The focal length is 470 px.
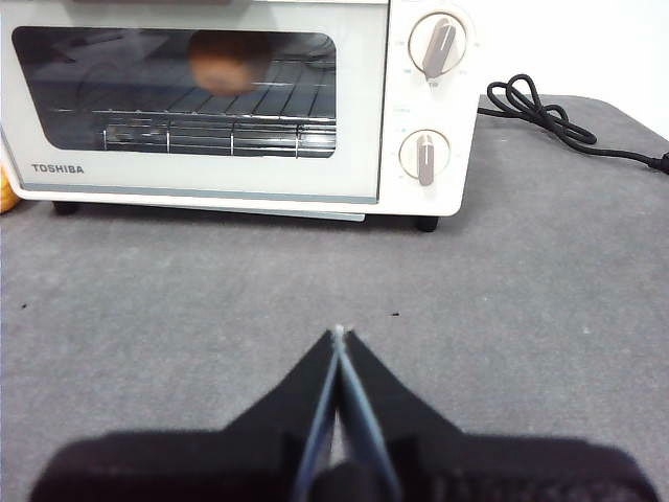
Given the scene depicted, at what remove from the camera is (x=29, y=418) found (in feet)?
0.789

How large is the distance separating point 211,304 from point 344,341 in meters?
0.215

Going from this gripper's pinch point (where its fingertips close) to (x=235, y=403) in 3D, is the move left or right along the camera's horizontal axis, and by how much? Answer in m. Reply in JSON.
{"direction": "left", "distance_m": 0.057}

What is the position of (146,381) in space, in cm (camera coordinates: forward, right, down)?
(26.2, -10.9, 7.3)

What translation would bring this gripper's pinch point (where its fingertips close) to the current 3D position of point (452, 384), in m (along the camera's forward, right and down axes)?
(0.134, 0.062, 0.051)

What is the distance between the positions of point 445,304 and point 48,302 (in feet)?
0.871

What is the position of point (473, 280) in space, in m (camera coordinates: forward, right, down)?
(0.348, 0.096, 0.023)

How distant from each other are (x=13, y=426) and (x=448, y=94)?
31.5cm

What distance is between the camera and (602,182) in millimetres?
491

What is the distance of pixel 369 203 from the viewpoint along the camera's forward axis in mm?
368

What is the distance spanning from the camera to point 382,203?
36.7 centimetres

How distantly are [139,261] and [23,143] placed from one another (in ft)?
0.415

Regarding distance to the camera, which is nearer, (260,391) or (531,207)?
(260,391)

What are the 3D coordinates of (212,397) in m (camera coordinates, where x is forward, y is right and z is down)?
(0.254, -0.070, 0.080)

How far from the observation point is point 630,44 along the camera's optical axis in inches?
27.30

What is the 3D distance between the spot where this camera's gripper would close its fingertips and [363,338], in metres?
0.164

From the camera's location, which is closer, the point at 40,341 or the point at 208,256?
the point at 40,341

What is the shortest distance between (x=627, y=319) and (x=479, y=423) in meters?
0.145

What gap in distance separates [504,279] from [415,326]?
0.090m

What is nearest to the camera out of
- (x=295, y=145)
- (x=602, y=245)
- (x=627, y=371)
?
(x=627, y=371)

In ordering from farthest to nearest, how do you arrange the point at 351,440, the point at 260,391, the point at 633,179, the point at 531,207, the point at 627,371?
the point at 633,179, the point at 531,207, the point at 627,371, the point at 260,391, the point at 351,440

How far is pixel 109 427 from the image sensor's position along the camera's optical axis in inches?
9.36

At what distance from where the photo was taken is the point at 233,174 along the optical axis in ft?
1.191

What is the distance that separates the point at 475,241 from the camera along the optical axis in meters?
0.392

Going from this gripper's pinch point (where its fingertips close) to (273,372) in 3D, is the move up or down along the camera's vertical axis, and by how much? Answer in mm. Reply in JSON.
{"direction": "down", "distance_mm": 45}

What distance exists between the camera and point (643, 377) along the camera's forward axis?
277 millimetres

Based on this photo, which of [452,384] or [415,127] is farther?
[415,127]
